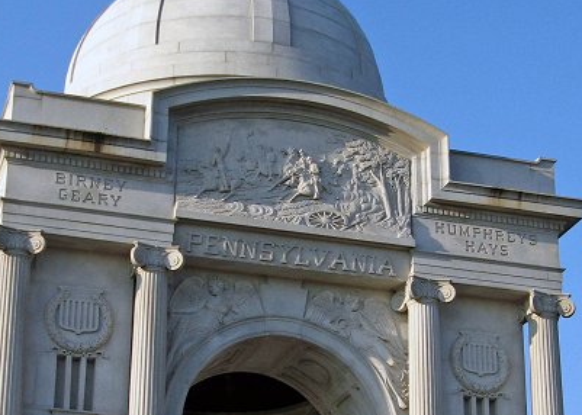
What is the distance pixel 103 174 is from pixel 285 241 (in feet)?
12.2

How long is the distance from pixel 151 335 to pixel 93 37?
9.53 m

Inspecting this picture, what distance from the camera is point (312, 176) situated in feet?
103

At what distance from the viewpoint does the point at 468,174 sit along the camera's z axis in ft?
107

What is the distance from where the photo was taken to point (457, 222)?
105 ft

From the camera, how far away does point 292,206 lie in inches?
1219

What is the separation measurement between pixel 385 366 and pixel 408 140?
4.71 m

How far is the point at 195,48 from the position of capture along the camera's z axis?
3397 centimetres

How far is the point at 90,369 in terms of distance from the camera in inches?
1139

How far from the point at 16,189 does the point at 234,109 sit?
4.76m

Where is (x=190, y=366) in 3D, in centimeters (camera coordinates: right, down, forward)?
(-188, 298, 2984)

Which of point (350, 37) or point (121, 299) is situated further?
point (350, 37)

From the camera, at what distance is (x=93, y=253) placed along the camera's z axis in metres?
29.7

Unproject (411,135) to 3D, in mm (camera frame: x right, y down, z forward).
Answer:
(2426, -1445, 32281)

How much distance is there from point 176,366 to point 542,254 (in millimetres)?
7842

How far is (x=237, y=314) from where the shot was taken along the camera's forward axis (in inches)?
1200

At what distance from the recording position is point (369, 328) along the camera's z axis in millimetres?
31182

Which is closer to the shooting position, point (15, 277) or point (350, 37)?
point (15, 277)

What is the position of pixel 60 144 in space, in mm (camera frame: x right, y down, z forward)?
(-4271, -1168, 29608)

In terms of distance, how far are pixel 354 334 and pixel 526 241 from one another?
406cm
